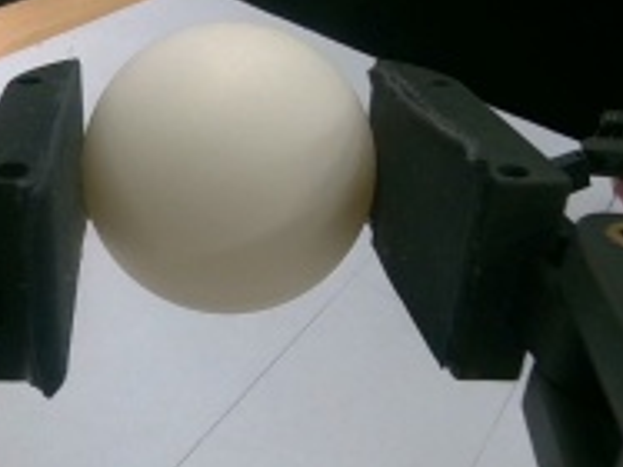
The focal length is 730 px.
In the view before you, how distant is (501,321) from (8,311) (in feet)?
0.195

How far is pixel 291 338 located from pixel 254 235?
254mm

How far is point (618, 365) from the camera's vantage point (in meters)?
0.072

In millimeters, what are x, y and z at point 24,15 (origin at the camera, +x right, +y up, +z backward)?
(-251, 192, -594)

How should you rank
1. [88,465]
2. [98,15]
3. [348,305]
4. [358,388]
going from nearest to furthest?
[88,465]
[358,388]
[348,305]
[98,15]

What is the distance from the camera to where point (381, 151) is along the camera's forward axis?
115 millimetres

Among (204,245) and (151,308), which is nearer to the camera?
(204,245)

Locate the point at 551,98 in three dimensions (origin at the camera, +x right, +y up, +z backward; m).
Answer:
(0.348, 0.202, -1.139)

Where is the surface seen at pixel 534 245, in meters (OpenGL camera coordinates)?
(0.025, -0.001, -0.089)

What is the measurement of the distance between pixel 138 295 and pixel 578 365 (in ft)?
0.944

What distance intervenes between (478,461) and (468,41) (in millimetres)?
972

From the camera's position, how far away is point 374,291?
395mm

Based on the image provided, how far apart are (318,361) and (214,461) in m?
0.075

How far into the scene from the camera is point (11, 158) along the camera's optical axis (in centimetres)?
8.1

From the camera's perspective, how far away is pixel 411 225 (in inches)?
4.11

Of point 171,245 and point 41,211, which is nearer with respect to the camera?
point 41,211

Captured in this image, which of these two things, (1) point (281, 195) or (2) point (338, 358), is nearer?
(1) point (281, 195)

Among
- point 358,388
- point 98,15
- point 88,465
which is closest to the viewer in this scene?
point 88,465

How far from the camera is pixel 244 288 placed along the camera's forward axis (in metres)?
0.108

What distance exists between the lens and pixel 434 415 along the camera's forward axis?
342 mm

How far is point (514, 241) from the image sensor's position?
8.9 centimetres

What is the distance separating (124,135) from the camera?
0.338 ft

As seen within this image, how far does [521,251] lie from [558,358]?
12 mm
